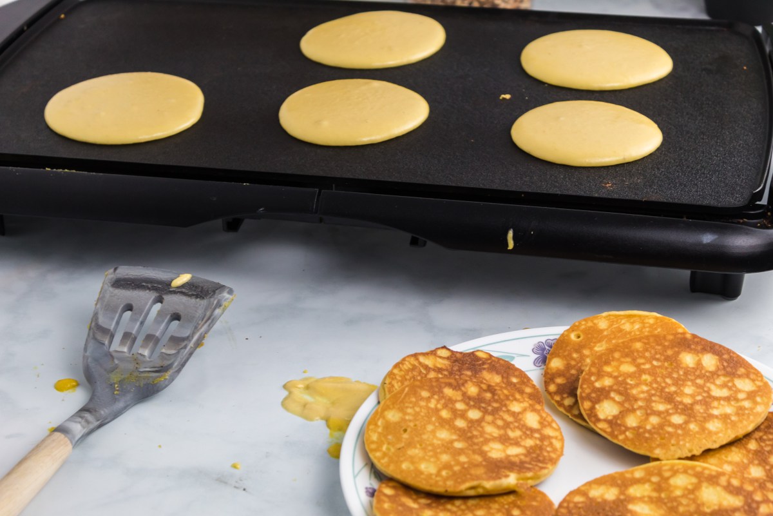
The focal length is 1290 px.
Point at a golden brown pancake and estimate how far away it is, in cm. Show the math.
Location: (462, 438)
Edges: (364, 431), (563, 444)
Size in pixels = sqrt((563 - 364)^2 + (444 - 431)^2) = 199 px
Actual size ≈ 10.7 cm
Depth = focal length * actual size / size in pixels = 1290 * 10.7 / 199 = 69.4 cm
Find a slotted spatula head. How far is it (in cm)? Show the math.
Location: (142, 338)
Edges: (66, 435), (190, 276)
Size in pixels = sqrt((190 - 66)^2 + (435 - 276)^2) = 202 px
Actual size ≈ 12.7 cm
Depth = focal length * actual size / size in pixels = 1290 * 12.7 / 202 = 81.1 cm
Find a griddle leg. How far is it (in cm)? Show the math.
Location: (716, 283)
Edges: (689, 280), (743, 287)
Size in pixels = sqrt((743 - 689)^2 + (287 - 280)^2) = 54 px
Actual size ≈ 3.6 cm
Depth = focal length * actual size / size in pixels = 1290 * 3.6 / 54 = 86.0 cm
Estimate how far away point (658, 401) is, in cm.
71.2
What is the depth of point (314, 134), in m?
0.948
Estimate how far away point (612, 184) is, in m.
0.882
